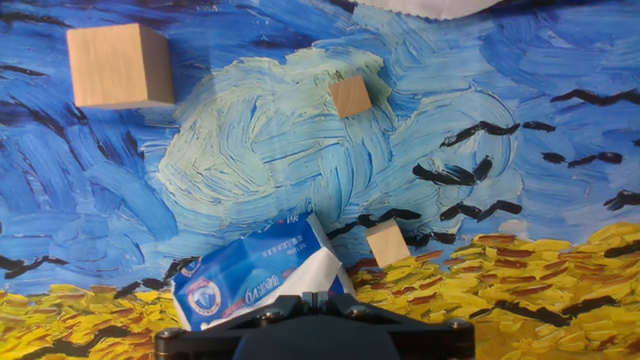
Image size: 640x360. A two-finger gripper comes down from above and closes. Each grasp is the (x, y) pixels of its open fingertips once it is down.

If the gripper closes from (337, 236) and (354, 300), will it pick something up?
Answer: No

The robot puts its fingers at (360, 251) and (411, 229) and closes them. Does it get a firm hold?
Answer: Yes

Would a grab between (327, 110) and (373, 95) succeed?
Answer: Yes

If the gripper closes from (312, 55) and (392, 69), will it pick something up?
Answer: No

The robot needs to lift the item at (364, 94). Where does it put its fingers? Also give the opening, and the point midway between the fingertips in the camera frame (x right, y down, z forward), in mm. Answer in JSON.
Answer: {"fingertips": [[322, 107], [376, 88]], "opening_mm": 51, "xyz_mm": [23, -69, 403]}

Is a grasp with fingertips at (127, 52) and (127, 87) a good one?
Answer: No

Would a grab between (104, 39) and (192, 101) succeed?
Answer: No

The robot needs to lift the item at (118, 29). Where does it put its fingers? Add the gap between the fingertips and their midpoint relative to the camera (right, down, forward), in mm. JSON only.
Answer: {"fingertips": [[112, 120], [139, 18]], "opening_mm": 89, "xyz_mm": [-168, -90, 386]}

